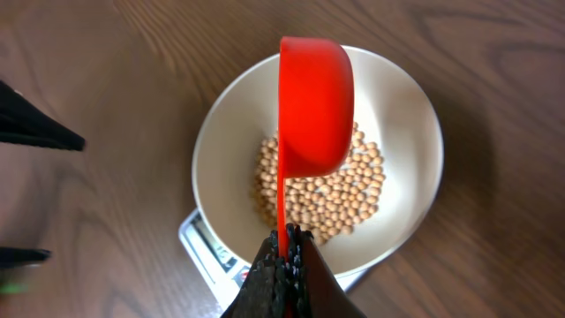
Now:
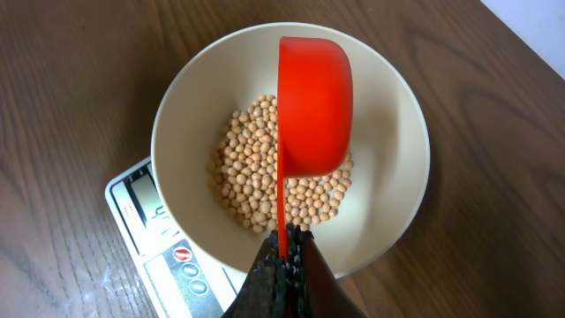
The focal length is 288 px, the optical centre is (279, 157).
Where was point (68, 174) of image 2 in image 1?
[152, 227]
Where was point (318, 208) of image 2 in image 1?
[357, 208]
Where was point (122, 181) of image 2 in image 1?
[190, 223]
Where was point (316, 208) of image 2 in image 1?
[355, 208]
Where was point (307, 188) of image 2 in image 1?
[342, 191]
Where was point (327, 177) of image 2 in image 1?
[360, 177]
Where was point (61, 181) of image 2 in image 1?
[148, 234]
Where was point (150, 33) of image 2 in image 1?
[190, 97]
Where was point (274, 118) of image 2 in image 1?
hidden
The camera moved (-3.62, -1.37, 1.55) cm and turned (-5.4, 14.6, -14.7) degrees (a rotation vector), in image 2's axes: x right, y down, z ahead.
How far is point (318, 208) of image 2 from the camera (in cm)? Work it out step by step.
In image 1: (357, 208)
Lens distortion: small
Without the rotation = (357, 208) rotated by (5.4, -14.6, 14.7) degrees = (271, 188)
Disparity in x = 271 - 318 = -47 px
Pixels from centre = 271 - 279 = -8 px
Depth = (focal length · move right - pixels from centre · move ahead) / disparity = (288 · (-3.62) - (-8) · 1.55) / (-47) = (-1042.56 - (-12.4)) / (-47) = -1030.16 / (-47) = 21.9 cm
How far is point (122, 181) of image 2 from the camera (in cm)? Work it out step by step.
In image 1: (190, 223)
Lens distortion: small
Without the rotation = (190, 223) rotated by (5.4, -14.6, 14.7) degrees = (91, 164)
Disparity in x = 91 - 122 = -31 px
Pixels from centre = 91 - 279 = -188 px
Depth = (focal length · move right - pixels from centre · move ahead) / disparity = (288 · (-3.62) - (-188) · 1.55) / (-31) = (-1042.56 - (-291.4)) / (-31) = -751.16 / (-31) = 24.2 cm
